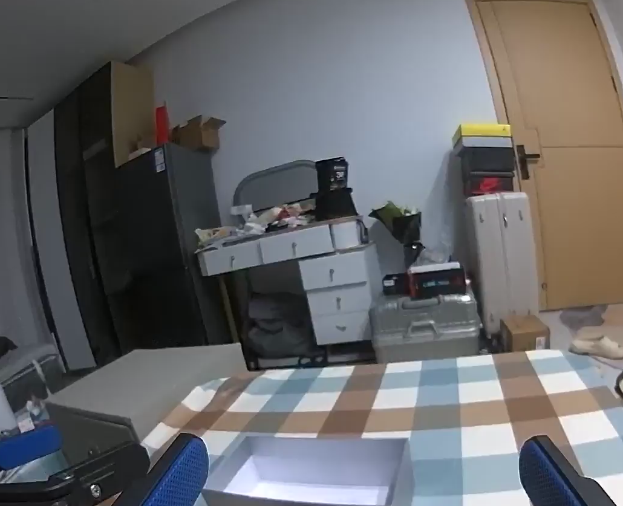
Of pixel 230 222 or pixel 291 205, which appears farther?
pixel 230 222

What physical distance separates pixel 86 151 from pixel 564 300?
350.1cm

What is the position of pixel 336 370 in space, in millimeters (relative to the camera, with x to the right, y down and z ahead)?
(46, 222, 678)

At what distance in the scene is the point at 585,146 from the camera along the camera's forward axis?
1775 millimetres

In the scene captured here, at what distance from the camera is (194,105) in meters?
2.573

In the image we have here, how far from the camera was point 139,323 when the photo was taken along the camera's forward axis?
2.394 m

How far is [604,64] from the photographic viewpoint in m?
1.640

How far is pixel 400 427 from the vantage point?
1.422ft

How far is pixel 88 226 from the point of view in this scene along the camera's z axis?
2479 millimetres

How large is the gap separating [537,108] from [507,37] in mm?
524

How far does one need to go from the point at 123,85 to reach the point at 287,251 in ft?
6.297

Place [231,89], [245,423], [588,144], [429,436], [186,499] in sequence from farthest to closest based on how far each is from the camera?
[231,89]
[588,144]
[245,423]
[429,436]
[186,499]

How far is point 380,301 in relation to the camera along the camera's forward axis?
1659 millimetres

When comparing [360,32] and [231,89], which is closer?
[360,32]

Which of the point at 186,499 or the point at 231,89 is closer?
the point at 186,499

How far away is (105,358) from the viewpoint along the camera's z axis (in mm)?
2631

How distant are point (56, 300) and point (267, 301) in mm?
2012

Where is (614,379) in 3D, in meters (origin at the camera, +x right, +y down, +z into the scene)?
(1.116, 0.419, 0.981)

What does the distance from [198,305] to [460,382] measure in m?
1.874

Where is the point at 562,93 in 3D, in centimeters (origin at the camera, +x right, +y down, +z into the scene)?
(146.3, -109.1, 178.6)

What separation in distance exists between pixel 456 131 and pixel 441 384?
1.685 meters

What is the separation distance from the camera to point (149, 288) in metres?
2.281

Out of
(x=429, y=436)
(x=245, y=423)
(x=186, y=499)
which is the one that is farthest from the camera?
(x=245, y=423)
